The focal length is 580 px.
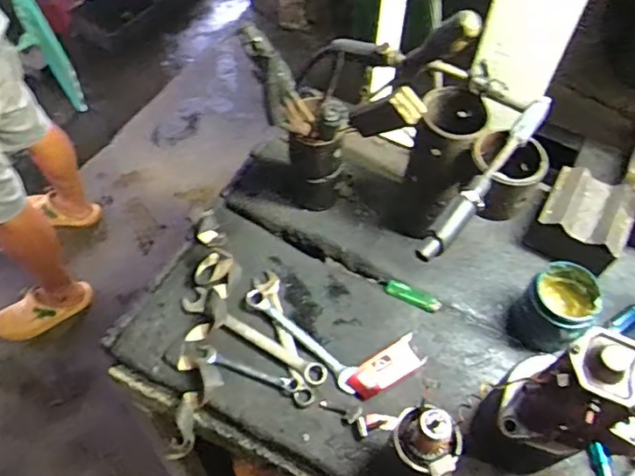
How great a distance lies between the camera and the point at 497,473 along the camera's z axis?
740 millimetres

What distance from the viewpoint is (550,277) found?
0.801 m

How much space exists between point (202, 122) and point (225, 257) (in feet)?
5.144

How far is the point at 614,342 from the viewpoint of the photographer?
0.514 metres

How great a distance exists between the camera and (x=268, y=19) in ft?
9.178

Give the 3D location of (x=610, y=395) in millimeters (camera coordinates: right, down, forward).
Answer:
(256, 138, 494)

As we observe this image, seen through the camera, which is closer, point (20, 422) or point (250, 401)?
point (250, 401)

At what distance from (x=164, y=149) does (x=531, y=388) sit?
6.235 ft

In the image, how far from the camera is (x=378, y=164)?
100.6 cm

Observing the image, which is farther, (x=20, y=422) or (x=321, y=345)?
(x=20, y=422)

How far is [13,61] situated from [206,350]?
934 mm

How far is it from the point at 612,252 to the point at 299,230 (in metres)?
0.467

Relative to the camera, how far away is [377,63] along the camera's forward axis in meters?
0.797

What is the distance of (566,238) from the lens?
847mm

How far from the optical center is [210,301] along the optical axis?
0.828 meters

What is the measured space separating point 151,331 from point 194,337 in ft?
0.196

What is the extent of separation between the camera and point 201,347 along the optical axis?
81.1 centimetres

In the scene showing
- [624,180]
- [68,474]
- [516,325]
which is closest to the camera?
[516,325]

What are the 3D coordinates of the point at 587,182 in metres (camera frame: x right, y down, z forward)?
(0.412, -0.085, 0.866)

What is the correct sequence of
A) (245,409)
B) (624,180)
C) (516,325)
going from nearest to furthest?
(245,409), (516,325), (624,180)

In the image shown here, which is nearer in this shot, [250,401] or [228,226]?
[250,401]

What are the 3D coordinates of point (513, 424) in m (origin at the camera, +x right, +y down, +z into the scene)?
(0.213, 0.203, 0.621)

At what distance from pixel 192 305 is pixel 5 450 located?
3.693ft
